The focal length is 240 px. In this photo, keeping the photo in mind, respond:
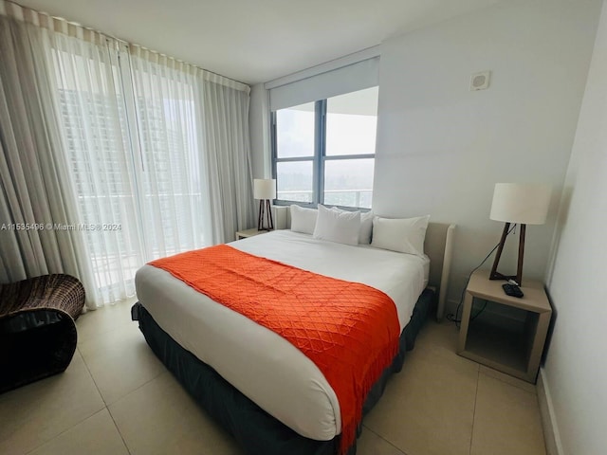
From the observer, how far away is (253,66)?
2.90m

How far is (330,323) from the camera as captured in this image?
1094 mm

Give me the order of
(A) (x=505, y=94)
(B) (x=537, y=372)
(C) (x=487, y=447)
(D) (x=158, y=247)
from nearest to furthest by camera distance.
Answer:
1. (C) (x=487, y=447)
2. (B) (x=537, y=372)
3. (A) (x=505, y=94)
4. (D) (x=158, y=247)

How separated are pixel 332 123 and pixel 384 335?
8.51 ft

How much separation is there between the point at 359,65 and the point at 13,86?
9.77 feet

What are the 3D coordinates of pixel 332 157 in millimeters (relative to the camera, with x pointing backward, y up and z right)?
(-3062, 891, 370)

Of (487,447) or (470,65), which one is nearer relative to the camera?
(487,447)

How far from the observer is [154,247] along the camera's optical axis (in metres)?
2.79

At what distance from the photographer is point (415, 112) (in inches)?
89.0

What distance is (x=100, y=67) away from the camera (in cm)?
221

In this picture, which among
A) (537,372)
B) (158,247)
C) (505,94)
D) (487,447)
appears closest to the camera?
(487,447)

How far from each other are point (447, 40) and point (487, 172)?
1171mm

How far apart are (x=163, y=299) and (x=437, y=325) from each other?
221 cm

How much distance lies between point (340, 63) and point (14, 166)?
121 inches

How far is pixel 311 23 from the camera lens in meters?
2.04

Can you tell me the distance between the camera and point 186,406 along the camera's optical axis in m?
1.39

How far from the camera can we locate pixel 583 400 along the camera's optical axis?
94 centimetres

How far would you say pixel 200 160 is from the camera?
3.10m

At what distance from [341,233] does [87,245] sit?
2.46m

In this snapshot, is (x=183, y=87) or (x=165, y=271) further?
(x=183, y=87)

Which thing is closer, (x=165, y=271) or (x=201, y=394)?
(x=201, y=394)

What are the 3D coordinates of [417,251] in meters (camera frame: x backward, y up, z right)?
(-2.12, -0.21, 1.01)

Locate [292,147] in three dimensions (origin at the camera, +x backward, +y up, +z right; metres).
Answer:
(-3.49, 1.17, -0.16)
